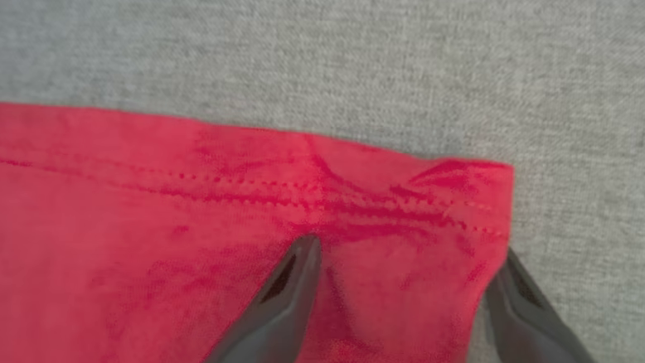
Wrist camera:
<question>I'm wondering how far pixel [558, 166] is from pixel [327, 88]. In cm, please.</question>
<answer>7 centimeters</answer>
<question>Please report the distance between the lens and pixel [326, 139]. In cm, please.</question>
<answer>12 centimeters</answer>
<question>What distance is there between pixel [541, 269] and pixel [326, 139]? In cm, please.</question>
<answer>7 centimeters</answer>
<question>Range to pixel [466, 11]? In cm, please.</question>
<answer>12 centimeters</answer>
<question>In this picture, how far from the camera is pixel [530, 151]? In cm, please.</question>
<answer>11 centimeters</answer>
